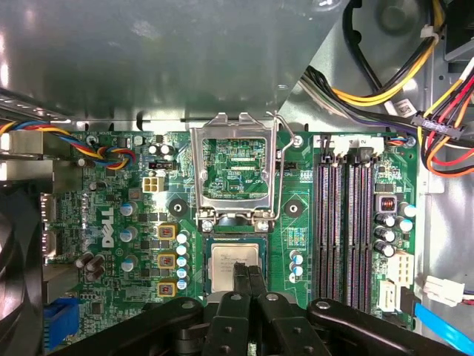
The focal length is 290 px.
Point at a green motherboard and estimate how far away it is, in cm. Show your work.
Position in the image: (130, 218)
Endpoints: (56, 237), (373, 232)
Size in pixels = sqrt((373 - 56)^2 + (237 - 232)^2) = 317 px
Physical size ≈ 20.4 cm
Distance = focal length * physical size / size in pixels = 290 * 20.4 / 317 = 18.7 cm
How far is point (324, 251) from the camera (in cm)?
18.7
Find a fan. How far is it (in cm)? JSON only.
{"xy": [20, 215], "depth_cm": 13.2}
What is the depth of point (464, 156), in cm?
17.2
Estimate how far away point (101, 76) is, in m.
0.108
